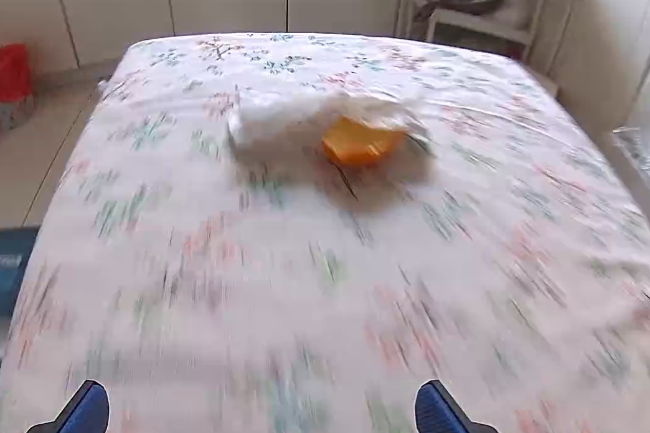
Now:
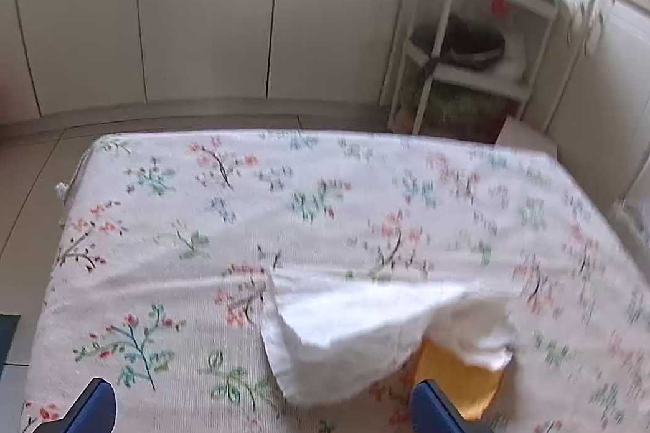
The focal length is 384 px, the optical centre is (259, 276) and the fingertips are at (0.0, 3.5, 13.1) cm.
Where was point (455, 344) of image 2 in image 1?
[359, 118]
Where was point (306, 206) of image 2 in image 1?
[274, 68]
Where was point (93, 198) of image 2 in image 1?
[125, 70]
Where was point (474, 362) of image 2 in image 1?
[375, 126]
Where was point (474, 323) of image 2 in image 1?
[381, 111]
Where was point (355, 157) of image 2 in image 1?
[319, 44]
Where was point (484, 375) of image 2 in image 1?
[384, 134]
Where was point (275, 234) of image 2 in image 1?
[249, 79]
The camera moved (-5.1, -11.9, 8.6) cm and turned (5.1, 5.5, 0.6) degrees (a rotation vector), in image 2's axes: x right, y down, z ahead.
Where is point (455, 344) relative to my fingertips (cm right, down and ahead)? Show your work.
Same point in image 1: (359, 118)
Lens distortion: too large to triangulate
Depth by eye ≈ 16.6 cm
Right of the camera ≈ 9.5 cm
Down from the camera ≈ 3.3 cm
From the fingertips = (right, down, depth) − fingertips = (9.5, 3.3, 16.6) − (0.0, 3.5, 13.1) = (9.5, -0.2, 3.5) cm
Between the fingers? no
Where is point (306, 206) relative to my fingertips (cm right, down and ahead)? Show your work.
Same point in image 1: (274, 68)
Lens distortion: too large to triangulate
Depth by eye ≈ 25.1 cm
Right of the camera = (x − centre x) × depth ÷ focal length = (306 − 259) × 25.1 ÷ 384 = 3.1 cm
Down from the camera = (y − centre y) × depth ÷ focal length = (206 − 276) × 25.1 ÷ 384 = -4.6 cm
From the fingertips = (right, down, depth) − fingertips = (3.1, -4.6, 25.1) − (0.0, 3.5, 13.1) = (3.1, -8.1, 12.0) cm
Between the fingers? no
